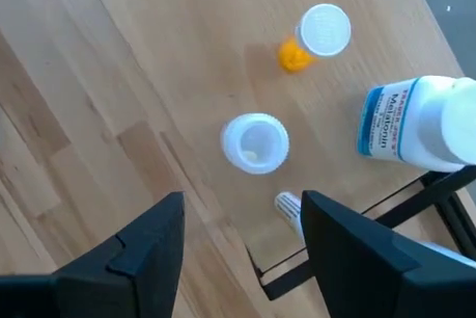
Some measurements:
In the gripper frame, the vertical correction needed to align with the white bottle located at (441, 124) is twelve millimetres up.
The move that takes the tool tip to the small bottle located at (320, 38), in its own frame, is forty-three millimetres right, forty-seven millimetres up and eighty-three millimetres forward.
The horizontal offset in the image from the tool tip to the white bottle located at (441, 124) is ninety-three millimetres right.
